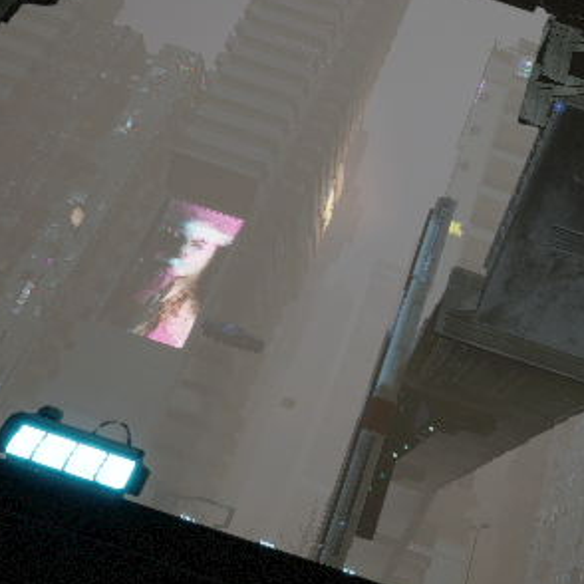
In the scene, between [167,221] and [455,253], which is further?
[167,221]

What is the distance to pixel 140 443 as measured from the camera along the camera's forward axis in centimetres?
5853

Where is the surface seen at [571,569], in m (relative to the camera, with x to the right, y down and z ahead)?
(25.43, 25.23, 55.49)

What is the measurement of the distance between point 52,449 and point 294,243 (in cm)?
6951

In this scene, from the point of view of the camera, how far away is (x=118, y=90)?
74.8m

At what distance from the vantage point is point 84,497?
238 inches

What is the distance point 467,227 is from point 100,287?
39844mm

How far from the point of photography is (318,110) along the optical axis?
247 feet

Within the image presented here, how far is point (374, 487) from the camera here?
20.3 meters

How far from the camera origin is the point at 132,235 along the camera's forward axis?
70.1 meters

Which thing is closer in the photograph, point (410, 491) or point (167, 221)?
point (410, 491)

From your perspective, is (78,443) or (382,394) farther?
(382,394)

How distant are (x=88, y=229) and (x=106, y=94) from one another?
17449 mm

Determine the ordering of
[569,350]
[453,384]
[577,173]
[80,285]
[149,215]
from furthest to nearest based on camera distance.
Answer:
1. [80,285]
2. [149,215]
3. [453,384]
4. [569,350]
5. [577,173]

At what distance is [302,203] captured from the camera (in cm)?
7066

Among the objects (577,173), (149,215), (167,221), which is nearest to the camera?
(577,173)

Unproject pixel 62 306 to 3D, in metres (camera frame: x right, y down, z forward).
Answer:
(-21.62, 1.22, 67.73)

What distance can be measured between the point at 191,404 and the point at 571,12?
56488 mm

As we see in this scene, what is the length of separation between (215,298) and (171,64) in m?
30.0

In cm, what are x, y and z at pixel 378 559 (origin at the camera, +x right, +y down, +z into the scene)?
(712, 2103, 5104)

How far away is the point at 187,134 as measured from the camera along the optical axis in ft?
220

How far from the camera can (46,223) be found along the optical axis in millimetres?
68202

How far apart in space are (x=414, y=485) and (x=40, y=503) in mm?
37830
